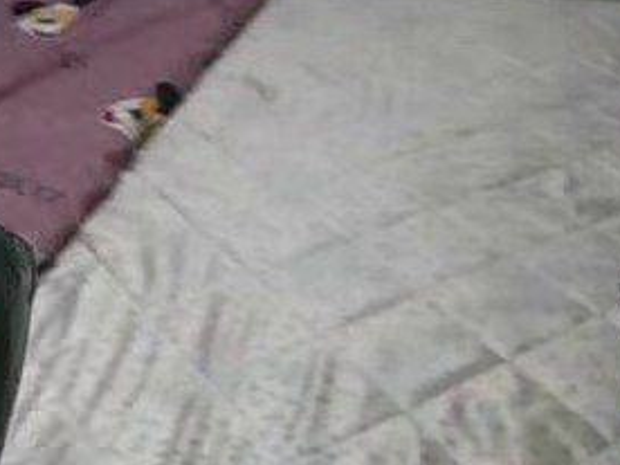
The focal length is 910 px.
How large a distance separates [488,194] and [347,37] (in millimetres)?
394

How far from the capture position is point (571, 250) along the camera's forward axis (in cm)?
78.9

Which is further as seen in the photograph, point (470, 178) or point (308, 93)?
point (308, 93)

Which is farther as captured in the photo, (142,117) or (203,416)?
(142,117)

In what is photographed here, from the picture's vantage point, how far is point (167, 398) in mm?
638

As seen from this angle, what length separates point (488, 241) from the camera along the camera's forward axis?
797 millimetres

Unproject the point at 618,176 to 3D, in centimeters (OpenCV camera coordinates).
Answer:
(29.4, -5.4, 89.3)

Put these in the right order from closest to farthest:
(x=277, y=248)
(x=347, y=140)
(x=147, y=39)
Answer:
(x=277, y=248)
(x=347, y=140)
(x=147, y=39)

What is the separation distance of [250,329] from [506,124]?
16.62 inches

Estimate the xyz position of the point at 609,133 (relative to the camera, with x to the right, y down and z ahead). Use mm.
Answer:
(308, -102, 961)

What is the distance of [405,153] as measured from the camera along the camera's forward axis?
36.36 inches

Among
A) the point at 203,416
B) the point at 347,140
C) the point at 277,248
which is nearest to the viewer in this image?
the point at 203,416

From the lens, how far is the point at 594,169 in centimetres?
90.0

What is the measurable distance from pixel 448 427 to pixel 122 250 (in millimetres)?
326

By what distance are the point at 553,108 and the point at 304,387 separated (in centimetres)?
51.2

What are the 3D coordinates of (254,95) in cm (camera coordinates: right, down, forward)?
(-6.4, -15.6, 103.5)

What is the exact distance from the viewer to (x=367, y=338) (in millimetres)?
692

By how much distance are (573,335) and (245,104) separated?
0.47m

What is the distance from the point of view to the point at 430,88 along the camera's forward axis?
1.05 m

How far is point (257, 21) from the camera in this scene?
1.21 metres

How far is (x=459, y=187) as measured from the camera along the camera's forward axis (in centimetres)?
87.1

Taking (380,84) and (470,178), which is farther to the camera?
(380,84)

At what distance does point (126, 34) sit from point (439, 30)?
0.40m
